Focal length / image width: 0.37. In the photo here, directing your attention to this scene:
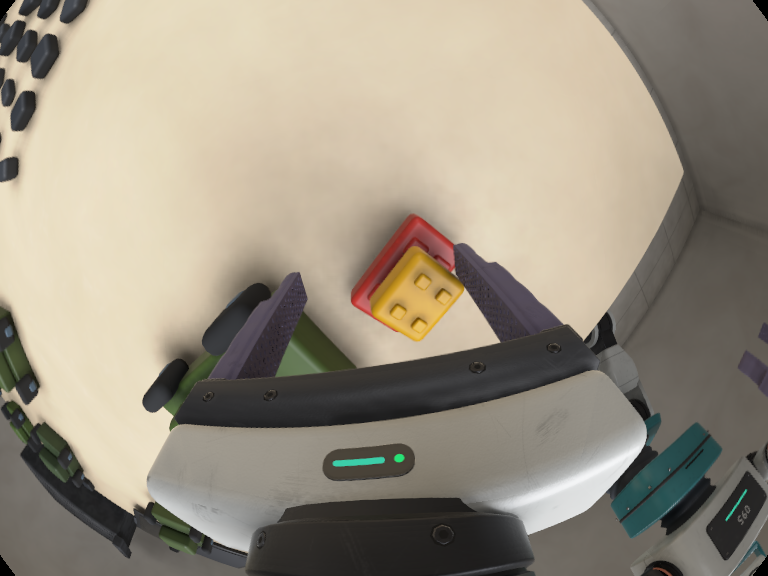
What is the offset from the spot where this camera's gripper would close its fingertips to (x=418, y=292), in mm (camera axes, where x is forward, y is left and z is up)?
(-8, -29, -15)

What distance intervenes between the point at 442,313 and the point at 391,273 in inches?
1.93

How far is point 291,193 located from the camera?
23.7 centimetres

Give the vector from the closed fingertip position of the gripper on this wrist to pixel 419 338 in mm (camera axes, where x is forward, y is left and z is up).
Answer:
(7, -32, -51)

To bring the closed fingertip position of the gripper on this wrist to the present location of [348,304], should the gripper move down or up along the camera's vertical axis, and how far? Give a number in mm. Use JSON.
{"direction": "down", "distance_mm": 28}

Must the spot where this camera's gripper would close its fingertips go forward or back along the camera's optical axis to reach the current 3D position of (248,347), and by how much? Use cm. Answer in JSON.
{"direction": "back", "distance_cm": 8.9}

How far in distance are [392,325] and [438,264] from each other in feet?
0.185

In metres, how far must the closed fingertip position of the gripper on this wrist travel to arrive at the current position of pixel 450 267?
0.070

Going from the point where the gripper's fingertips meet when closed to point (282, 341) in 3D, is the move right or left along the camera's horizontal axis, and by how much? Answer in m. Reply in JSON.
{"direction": "left", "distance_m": 0.054}

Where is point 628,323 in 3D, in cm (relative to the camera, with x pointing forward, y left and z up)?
(131.8, -156.6, -22.7)

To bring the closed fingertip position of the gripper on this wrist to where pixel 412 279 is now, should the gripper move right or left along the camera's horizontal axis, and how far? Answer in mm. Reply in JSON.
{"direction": "right", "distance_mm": 24}

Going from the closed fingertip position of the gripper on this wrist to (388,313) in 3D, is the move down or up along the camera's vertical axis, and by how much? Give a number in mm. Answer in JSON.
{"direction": "down", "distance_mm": 30}

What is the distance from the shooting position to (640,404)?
0.539m

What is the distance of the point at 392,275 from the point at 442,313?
1.87 inches

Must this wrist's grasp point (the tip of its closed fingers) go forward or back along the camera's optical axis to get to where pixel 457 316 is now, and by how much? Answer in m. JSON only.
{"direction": "forward", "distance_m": 0.094}

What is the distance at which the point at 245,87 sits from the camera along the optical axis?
19.2 centimetres

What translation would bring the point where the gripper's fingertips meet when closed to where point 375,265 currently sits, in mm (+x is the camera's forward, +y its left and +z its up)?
(39, 3, 8)

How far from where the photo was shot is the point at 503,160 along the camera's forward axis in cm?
24.2

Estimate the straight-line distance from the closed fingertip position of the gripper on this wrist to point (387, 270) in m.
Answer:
0.035

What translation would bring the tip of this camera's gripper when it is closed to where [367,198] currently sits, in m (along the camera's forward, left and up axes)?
(0.038, 0.010, 0.069)
